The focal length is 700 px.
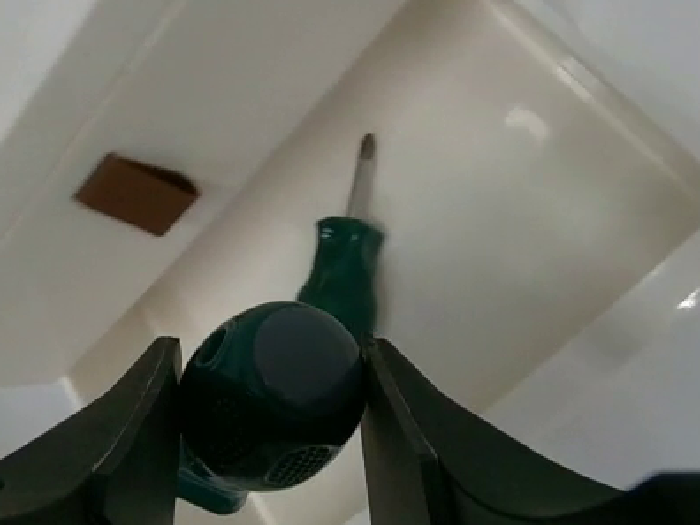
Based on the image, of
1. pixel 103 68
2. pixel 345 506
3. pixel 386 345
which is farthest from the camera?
pixel 345 506

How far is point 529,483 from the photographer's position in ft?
0.242

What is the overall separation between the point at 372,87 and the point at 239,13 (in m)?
0.127

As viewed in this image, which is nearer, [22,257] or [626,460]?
[22,257]

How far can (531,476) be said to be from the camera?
3.05 inches

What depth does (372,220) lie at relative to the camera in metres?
0.303

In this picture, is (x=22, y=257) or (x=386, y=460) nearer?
(x=386, y=460)

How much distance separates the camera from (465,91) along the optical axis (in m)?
0.285

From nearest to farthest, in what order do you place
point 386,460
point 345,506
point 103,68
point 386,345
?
point 386,460
point 386,345
point 103,68
point 345,506

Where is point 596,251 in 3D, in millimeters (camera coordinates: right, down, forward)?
(87, -4, 255)

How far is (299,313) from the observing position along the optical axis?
12.6 centimetres

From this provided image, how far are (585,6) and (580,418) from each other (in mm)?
195

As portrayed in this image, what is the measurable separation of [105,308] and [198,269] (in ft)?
0.278

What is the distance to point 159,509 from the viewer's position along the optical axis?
0.322 ft

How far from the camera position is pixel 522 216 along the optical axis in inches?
10.65

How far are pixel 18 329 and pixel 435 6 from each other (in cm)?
21.2

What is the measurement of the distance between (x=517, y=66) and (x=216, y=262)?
167 mm

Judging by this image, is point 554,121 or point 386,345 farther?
point 554,121

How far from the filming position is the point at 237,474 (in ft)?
0.406

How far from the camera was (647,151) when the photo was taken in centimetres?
25.0

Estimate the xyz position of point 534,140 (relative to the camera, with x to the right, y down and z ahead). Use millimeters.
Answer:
(70, -46, 270)

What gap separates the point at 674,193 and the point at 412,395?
0.571 ft

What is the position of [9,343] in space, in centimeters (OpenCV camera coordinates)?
(-12.9, 3.1, 25.3)
